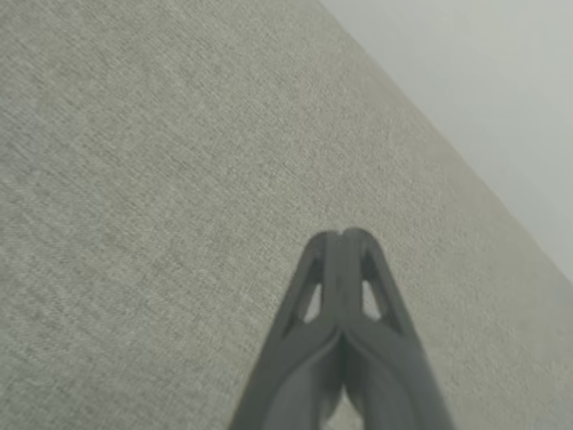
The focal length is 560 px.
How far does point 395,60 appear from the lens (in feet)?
2.112

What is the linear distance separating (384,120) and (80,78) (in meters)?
0.206

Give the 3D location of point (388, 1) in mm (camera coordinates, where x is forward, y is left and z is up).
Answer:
(604, -112, 237)

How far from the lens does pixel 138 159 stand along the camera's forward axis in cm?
21.7

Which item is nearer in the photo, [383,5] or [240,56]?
[240,56]

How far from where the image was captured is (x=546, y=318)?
396 mm

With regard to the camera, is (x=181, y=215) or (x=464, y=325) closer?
(x=181, y=215)

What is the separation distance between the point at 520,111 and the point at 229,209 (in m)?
0.517

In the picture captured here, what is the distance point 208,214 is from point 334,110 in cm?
13.1

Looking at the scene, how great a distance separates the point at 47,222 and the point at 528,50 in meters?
0.564

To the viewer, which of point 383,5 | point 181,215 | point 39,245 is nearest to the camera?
point 39,245

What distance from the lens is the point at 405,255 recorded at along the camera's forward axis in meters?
0.300

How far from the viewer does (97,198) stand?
200 mm

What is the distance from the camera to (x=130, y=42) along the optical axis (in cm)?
24.3

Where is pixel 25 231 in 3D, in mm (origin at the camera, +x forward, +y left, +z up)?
(180, 77, -5)

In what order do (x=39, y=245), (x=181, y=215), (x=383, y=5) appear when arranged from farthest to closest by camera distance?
(x=383, y=5) > (x=181, y=215) > (x=39, y=245)

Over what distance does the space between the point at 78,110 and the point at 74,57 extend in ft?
0.080

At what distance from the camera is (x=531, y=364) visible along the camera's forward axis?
342 millimetres

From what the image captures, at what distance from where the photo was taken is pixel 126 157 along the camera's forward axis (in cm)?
21.4

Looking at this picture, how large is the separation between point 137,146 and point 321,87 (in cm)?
14.2

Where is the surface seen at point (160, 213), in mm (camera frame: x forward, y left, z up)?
(213, 45, 1)

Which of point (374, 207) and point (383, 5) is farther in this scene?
point (383, 5)

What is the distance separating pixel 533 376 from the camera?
13.27 inches
